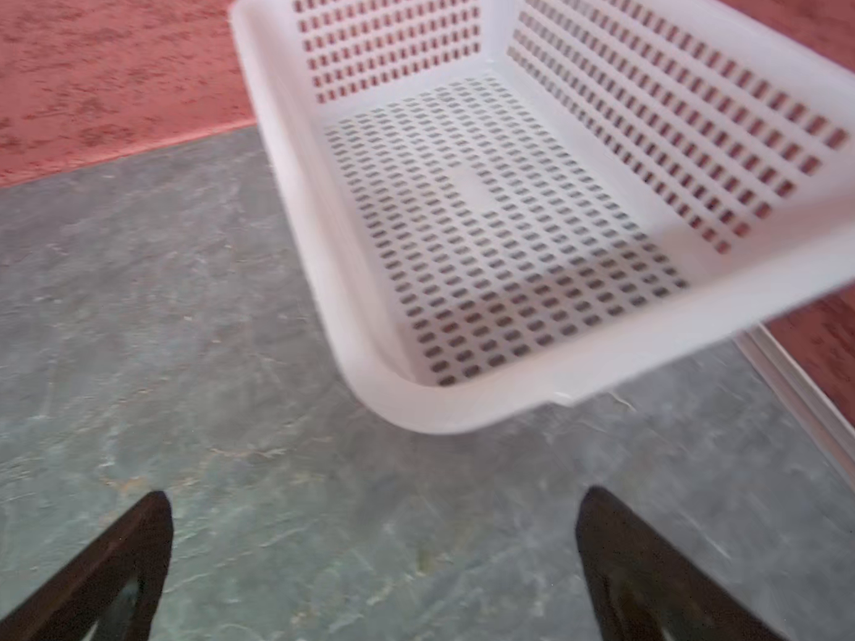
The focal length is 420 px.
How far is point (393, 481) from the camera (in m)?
0.220
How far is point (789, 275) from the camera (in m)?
0.143
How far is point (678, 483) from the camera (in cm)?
20.5
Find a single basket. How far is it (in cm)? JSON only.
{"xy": [290, 187], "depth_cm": 19.8}
